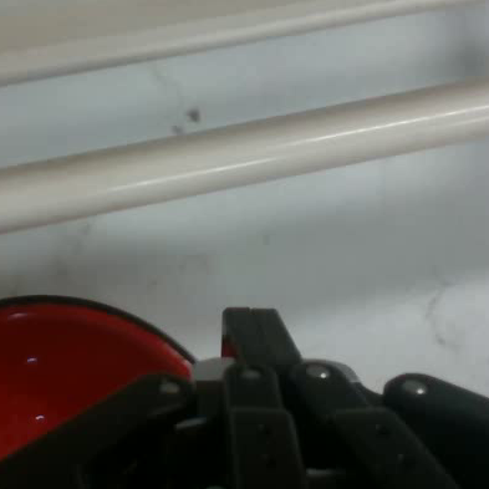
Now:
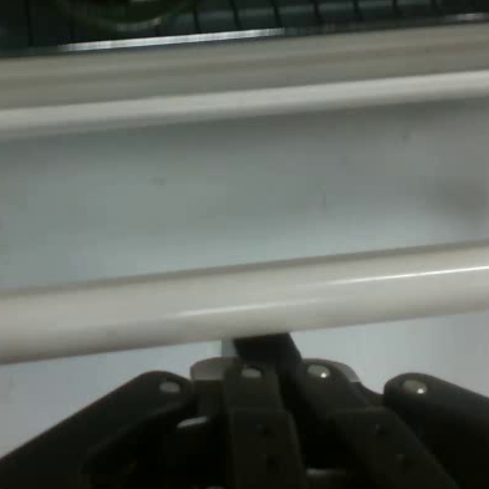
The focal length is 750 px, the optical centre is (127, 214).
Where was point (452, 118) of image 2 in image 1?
out of view
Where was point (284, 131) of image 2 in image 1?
out of view
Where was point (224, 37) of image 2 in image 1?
out of view
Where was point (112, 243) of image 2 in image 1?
out of view
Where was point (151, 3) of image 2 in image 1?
out of view
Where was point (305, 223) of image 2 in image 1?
out of view
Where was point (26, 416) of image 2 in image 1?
out of view
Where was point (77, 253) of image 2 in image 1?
out of view
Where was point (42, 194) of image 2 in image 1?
out of view
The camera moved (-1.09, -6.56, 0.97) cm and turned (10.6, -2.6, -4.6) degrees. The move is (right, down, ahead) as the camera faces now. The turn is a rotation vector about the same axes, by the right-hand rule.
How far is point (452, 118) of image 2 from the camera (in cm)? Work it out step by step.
In image 1: out of view, so can't triangulate
Estimated depth ≈ 45.6 cm
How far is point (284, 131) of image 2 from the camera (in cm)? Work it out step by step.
In image 1: out of view, so can't triangulate
Estimated depth ≈ 44.6 cm
